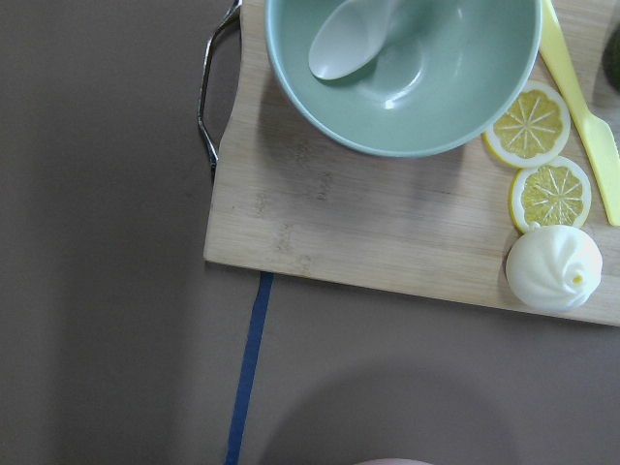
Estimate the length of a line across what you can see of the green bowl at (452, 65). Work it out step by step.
True span ≈ 12.5 cm
Opposite edges: (277, 78), (527, 78)
Span in pixels = 527 - 277 = 250 px
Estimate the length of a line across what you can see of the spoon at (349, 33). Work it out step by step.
True span ≈ 3.6 cm
Opposite edges: (325, 21), (380, 49)
Span in pixels = √((380 - 325)² + (49 - 21)²) = 62 px
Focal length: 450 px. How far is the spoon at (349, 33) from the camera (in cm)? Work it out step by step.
Distance from the camera = focal length × true span / span in pixels = 450 × 3.6 / 62 = 26.1 cm
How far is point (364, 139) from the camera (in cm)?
23.5
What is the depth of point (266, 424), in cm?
32.2
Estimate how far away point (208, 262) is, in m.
0.306
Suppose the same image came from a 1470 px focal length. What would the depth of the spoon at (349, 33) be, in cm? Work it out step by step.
Distance from the camera = focal length × true span / span in pixels = 1470 × 3.6 / 62 = 85.4 cm
